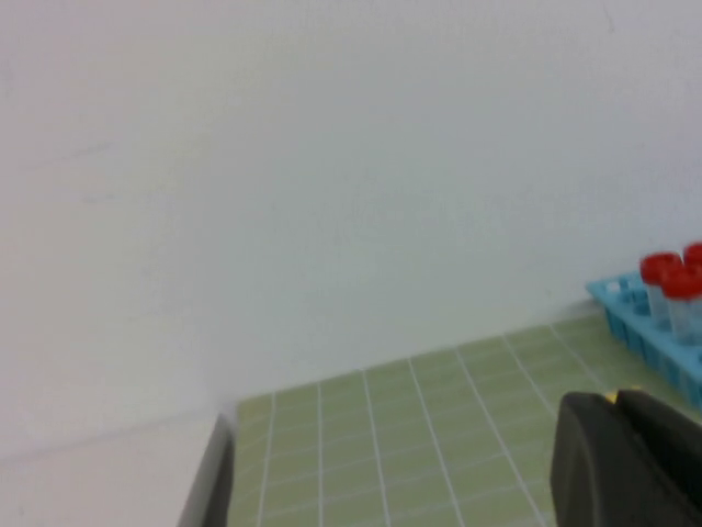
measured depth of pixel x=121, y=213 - 66 cm
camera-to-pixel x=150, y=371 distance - 72 cm
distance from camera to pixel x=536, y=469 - 49 cm
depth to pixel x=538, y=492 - 47 cm
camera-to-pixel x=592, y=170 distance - 64 cm
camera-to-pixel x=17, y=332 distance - 70 cm
